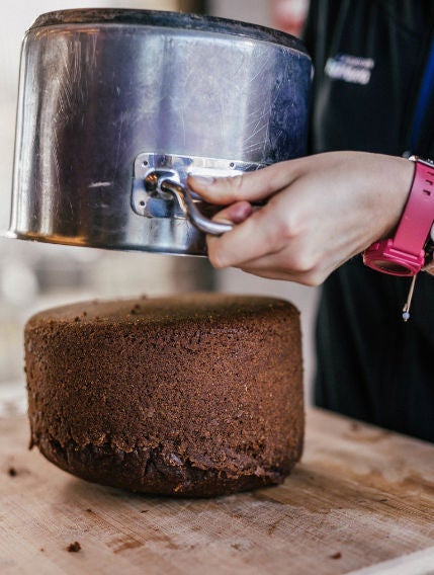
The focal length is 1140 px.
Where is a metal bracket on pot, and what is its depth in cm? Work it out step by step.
Position in the image: (174, 189)
Edges: (133, 187), (264, 165)
Size in pixels = √((264 - 133)² + (187 - 165)²) = 133 px
True size ≈ 8.4 cm
Distance = focal length × true size / size in pixels = 1140 × 8.4 / 133 = 72.0 cm
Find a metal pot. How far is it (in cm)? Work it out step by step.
Position in the image: (148, 121)
Edges: (14, 176), (309, 58)
Size in pixels = √((309 - 14)² + (176 - 58)²) = 318 px
True size ≈ 20.2 cm
Distance = focal length × true size / size in pixels = 1140 × 20.2 / 318 = 72.4 cm
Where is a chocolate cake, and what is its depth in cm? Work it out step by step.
Position in the image: (169, 391)
Edges: (27, 385), (302, 399)
Size in pixels = √((302 - 27)² + (399 - 385)²) = 275 px
True size ≈ 20.0 cm
Distance = focal length × true size / size in pixels = 1140 × 20.0 / 275 = 82.9 cm
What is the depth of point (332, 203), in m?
0.701
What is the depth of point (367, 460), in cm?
94.7
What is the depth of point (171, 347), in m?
0.810
